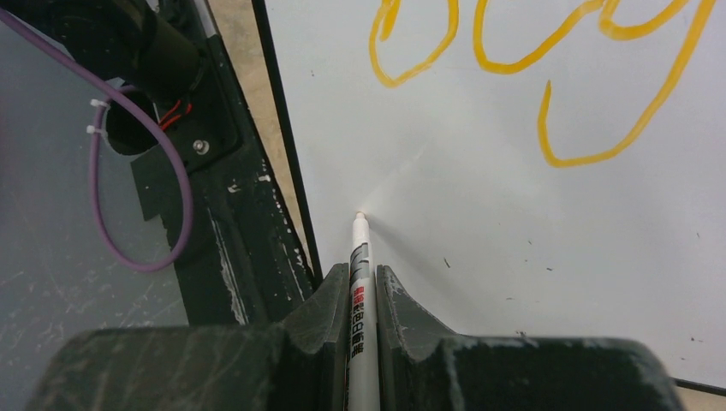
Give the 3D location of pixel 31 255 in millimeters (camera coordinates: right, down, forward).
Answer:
(-348, 46, 377)

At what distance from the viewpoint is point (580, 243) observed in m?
0.17

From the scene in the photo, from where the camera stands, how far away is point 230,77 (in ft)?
1.14

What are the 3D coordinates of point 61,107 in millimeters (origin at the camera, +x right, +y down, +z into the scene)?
(-346, -115, 411)

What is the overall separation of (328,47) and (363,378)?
0.402ft

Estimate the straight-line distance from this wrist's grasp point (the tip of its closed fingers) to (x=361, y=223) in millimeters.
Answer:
39

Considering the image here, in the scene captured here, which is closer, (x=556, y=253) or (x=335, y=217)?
(x=556, y=253)

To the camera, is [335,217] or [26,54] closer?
[335,217]

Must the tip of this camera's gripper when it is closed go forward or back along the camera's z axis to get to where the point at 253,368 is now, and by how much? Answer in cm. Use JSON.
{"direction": "back", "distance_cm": 11.7}

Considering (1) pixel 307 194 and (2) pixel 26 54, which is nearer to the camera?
(1) pixel 307 194

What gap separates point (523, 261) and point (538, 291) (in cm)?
2.1

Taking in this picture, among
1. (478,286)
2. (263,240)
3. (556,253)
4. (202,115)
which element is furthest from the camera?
(202,115)

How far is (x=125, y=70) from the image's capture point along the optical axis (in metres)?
0.28

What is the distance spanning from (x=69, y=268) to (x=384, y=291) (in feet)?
1.28

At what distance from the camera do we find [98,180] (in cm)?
37.2

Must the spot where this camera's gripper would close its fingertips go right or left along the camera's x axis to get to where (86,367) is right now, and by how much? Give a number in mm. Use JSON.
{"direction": "left", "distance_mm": 22}

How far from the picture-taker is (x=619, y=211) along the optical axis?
15.5 cm

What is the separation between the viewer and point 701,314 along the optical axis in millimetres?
169

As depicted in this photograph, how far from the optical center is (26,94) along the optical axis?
43.1cm

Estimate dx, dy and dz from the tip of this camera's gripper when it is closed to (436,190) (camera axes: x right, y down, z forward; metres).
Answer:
(0.033, -0.036, 0.028)

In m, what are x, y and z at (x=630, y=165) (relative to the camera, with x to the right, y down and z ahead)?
(0.101, -0.017, 0.142)

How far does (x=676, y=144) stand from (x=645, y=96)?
0.02 m

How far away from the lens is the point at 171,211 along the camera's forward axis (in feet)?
1.10

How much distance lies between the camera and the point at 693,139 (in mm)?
130

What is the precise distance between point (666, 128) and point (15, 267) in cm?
54.0

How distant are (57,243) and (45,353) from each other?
10.4 cm

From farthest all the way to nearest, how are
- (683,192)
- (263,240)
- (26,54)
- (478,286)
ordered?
1. (26,54)
2. (263,240)
3. (478,286)
4. (683,192)
